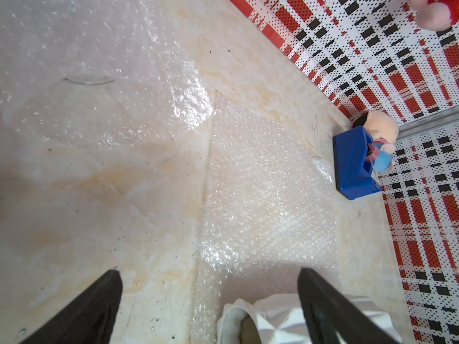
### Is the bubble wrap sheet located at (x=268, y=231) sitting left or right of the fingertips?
Right.

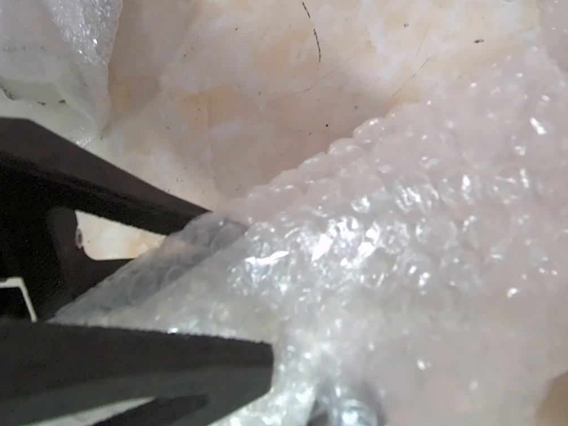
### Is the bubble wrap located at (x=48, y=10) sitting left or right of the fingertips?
Left.

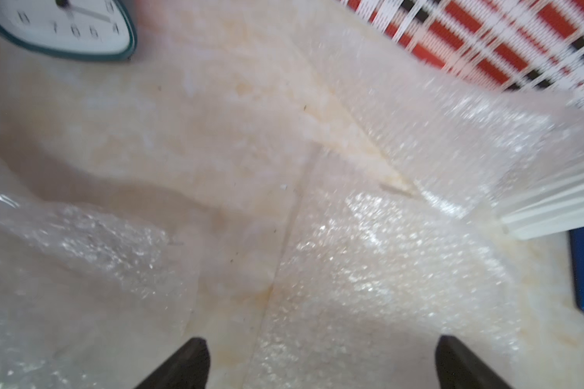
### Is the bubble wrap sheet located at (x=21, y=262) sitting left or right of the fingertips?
Left.

